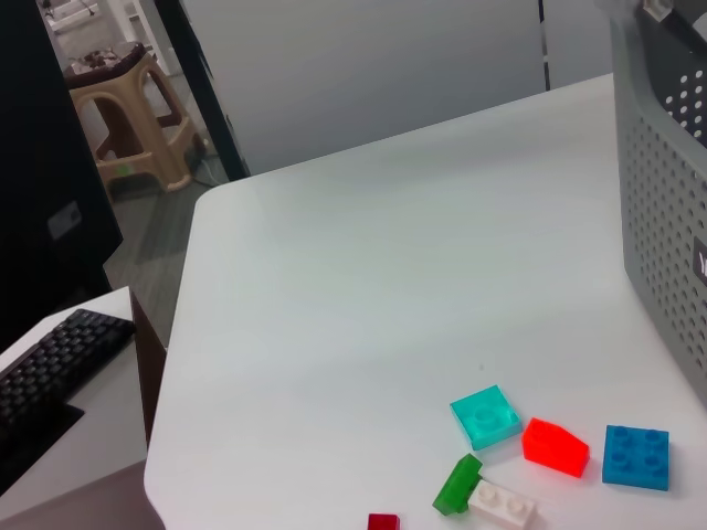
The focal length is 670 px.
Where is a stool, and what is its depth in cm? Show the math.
Pixel: (127, 83)
Opposite edges: (115, 64), (163, 189)
Size in the image = √((163 − 115)² + (189 − 64)²) = 134 px
Real size ≈ 43.5 cm
Depth = focal length × real size ÷ size in the image = 670 × 43.5 ÷ 134 = 217.5 cm
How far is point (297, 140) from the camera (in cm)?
82.4
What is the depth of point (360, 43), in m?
0.771
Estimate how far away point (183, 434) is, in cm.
45.8
